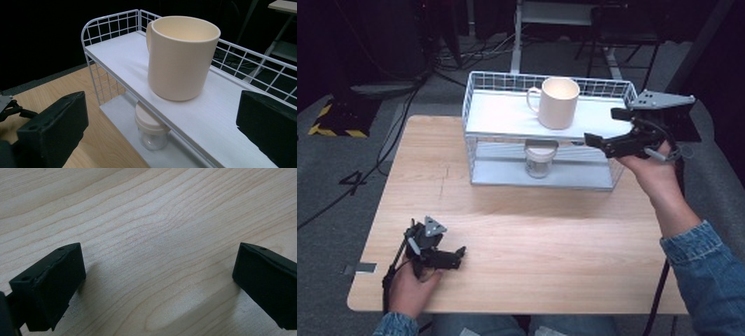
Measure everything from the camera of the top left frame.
Looking at this photo, what's the depth of the mug seen at (180, 58)? 16.4 centimeters.
How far does the spot at pixel (285, 47) lie from the point of view of this shot? 141.5 centimeters.
What's the distance from my viewpoint to the spot at pixel (146, 57)? 29.4 centimeters.
Report the depth value at the spot at pixel (94, 129). 40.0 centimeters.
From where this photo was taken, how far away is the spot at pixel (211, 104)? 20.9 centimeters.
Guess how far the spot at pixel (108, 90) is from the lens. 51.3 centimeters.
Give me the depth of the spot at pixel (93, 135). 38.8 centimeters.
